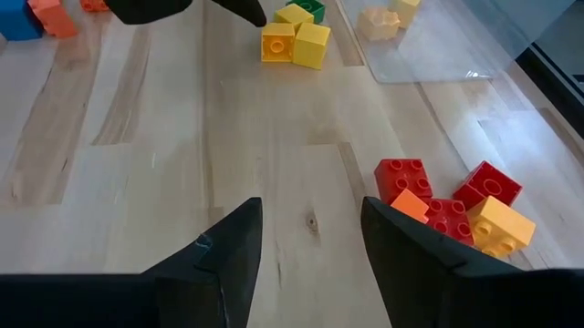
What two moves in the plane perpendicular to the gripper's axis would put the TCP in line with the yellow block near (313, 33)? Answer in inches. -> 0.4 to the right / 2.9 up
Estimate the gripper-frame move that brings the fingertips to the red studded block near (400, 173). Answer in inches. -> 2.7 to the right / 1.1 down / 4.1 forward
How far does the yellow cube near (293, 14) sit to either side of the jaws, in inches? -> 0.3 to the left
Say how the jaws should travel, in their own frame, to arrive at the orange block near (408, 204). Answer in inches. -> 2.6 to the right / 1.4 down / 2.9 forward
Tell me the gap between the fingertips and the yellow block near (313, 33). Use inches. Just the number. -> 9.1
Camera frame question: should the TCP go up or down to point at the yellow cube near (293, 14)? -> up
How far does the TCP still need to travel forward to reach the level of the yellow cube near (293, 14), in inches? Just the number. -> 9.5
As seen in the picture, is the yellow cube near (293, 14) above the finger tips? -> yes
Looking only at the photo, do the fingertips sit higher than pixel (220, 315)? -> yes
